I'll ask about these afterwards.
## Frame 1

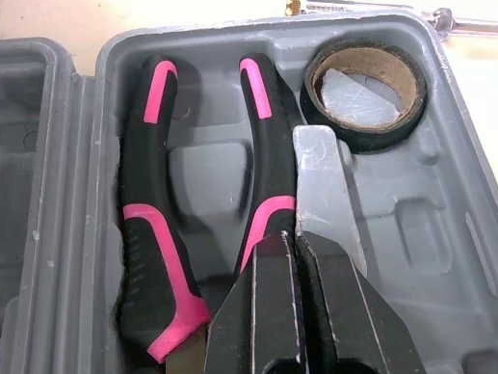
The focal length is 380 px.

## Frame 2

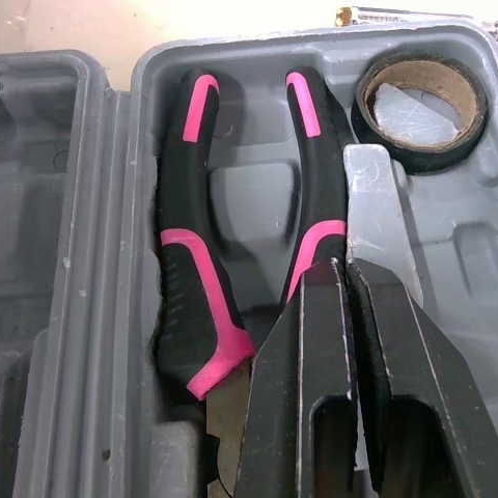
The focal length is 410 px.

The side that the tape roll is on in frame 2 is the right.
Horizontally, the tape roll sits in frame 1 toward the right.
